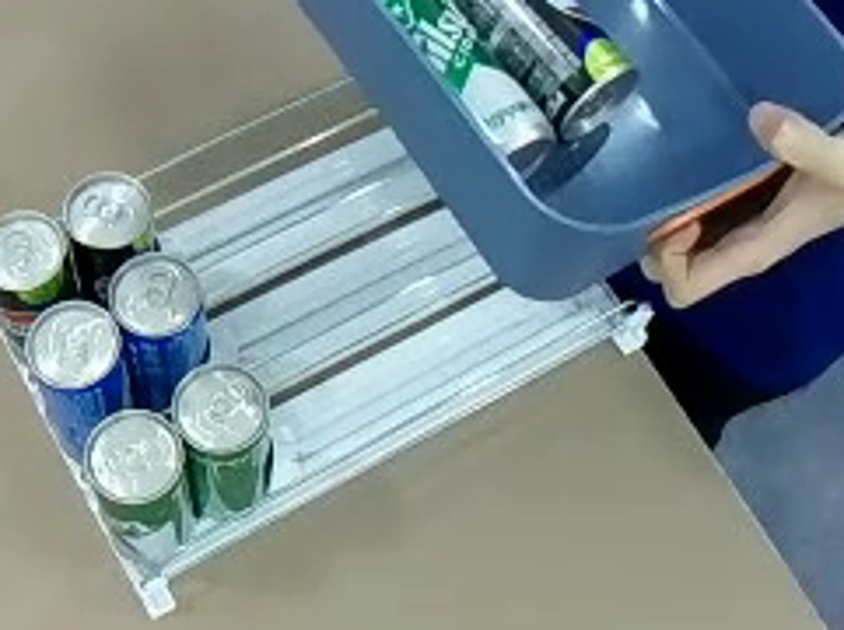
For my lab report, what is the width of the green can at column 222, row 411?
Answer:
around 4.4cm
